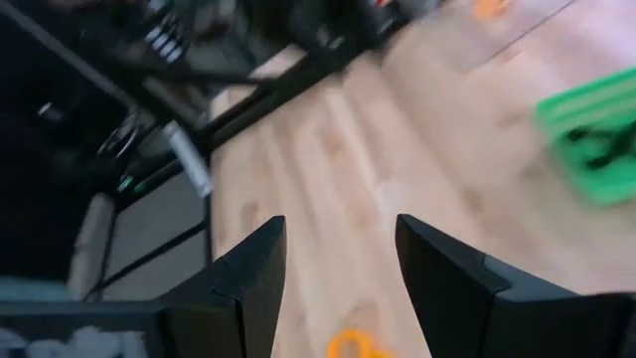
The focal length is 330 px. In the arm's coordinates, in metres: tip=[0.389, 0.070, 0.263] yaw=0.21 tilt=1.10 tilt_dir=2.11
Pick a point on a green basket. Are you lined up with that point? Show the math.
Green basket: pixel (594, 107)
Spot straight below the gripper: (487, 349)
Gap right in the picture: about 0.166 m
Gap up in the picture: about 0.205 m
Picture right, in the arm's axes = (cos(yaw), sin(yaw)) = (cos(0.21), sin(0.21)) = (0.978, 0.208)
Picture up, in the arm's axes = (-sin(yaw), cos(yaw)) = (-0.208, 0.978)
Move = gap right * picture right + gap up * picture up = 0.166 * (0.978, 0.208) + 0.205 * (-0.208, 0.978) = (0.120, 0.235) m
Goal = tip + move = (0.389, 0.070) + (0.120, 0.235) = (0.509, 0.305) m
Distance to move = sqrt(0.120^2 + 0.235^2) = 0.264 m
Lined up (within 0.02 m)? 0.264 >= 0.02, so no
